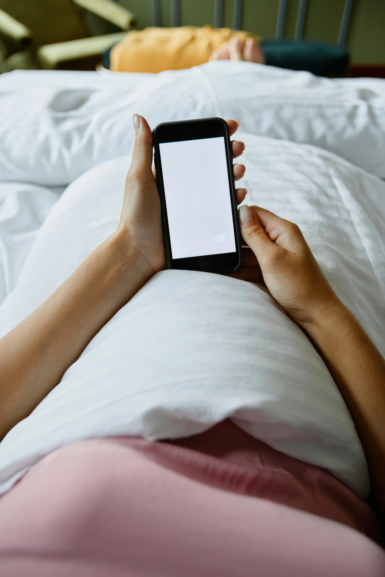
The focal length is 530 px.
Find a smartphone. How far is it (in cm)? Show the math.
Position in the image: (197, 195)
Edges: (188, 120), (207, 270)
Span in pixels = √((207 - 188)² + (270 - 120)²) = 151 px
Physical span ≈ 13.4 cm
Distance = focal length × physical span / span in pixels = 530 × 13.4 / 151 = 47.0 cm
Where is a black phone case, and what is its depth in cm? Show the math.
Position in the image: (164, 198)
Edges: (182, 120), (212, 272)
Span in pixels = √((212 - 182)² + (272 - 120)²) = 155 px
Physical span ≈ 13.6 cm
Distance = focal length × physical span / span in pixels = 530 × 13.6 / 155 = 46.5 cm
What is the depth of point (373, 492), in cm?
37.4
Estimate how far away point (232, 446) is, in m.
0.34
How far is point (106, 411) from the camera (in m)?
0.33
